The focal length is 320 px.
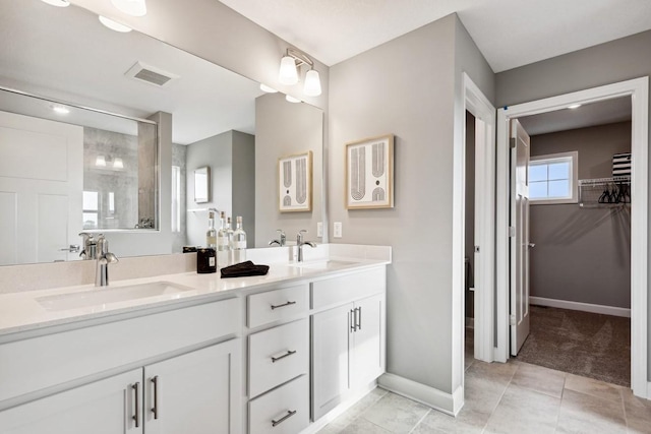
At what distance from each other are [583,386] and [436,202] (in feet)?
5.65

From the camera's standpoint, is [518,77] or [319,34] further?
[518,77]

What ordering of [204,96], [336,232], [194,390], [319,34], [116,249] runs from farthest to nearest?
[336,232]
[319,34]
[204,96]
[116,249]
[194,390]

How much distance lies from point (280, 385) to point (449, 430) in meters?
1.01

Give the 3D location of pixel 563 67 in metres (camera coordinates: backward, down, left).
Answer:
(-2.48, -1.15, -1.83)

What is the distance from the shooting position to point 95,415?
0.99m

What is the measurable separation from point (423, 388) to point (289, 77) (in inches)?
86.0

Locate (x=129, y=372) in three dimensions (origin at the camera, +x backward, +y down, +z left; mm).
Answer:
(-1056, 511, 642)

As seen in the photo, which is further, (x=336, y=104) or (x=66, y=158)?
(x=336, y=104)

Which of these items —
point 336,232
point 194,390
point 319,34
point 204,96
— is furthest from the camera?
point 336,232

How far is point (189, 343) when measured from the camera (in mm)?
1201

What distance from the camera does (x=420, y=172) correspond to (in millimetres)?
2107

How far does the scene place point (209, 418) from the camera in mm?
1254

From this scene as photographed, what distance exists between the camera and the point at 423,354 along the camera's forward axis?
2.07 m

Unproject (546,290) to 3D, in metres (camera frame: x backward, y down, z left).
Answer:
(-4.52, 1.03, -3.11)

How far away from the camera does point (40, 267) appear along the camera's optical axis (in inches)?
51.1

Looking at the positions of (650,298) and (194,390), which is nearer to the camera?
(194,390)

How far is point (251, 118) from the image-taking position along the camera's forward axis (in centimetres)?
207

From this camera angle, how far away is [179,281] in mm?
1496

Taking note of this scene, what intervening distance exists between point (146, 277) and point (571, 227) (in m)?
5.04

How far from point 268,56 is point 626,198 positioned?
15.0 ft

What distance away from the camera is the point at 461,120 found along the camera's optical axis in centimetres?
207

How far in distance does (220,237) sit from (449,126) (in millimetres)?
1533
